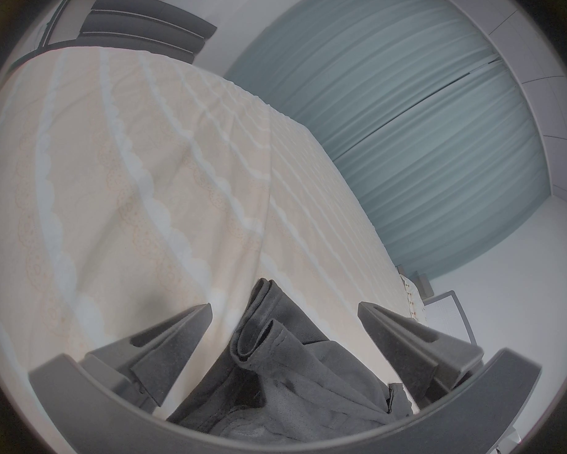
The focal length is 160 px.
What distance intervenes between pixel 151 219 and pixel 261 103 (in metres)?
0.61

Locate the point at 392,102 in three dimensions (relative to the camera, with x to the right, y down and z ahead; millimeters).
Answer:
(903, -1041, 956)

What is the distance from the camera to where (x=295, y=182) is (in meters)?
0.33

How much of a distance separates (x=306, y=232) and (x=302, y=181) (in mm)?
157

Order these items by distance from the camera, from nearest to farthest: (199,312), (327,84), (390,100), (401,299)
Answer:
1. (199,312)
2. (401,299)
3. (390,100)
4. (327,84)

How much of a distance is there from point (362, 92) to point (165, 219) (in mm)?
1644

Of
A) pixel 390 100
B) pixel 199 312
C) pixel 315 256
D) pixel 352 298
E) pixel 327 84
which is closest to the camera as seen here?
pixel 199 312

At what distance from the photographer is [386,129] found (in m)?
1.07

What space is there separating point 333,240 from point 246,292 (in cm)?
25.5

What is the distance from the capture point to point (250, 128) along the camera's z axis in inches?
11.75

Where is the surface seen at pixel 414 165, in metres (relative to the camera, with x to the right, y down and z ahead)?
(1.120, -0.532, 1.083)

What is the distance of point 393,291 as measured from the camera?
65.3 cm

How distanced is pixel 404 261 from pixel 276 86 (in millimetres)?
2210

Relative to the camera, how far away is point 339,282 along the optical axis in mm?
269

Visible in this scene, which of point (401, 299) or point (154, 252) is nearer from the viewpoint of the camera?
point (154, 252)

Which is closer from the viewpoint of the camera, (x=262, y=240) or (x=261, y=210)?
(x=262, y=240)

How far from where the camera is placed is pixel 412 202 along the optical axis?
1201 millimetres

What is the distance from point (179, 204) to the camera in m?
0.12

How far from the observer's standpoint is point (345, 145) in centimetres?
126.1

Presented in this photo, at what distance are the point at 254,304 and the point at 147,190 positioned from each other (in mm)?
125

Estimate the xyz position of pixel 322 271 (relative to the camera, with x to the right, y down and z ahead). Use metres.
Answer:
(0.062, 0.070, 0.244)

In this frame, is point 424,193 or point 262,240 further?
point 424,193

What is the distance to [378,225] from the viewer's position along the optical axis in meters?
1.41
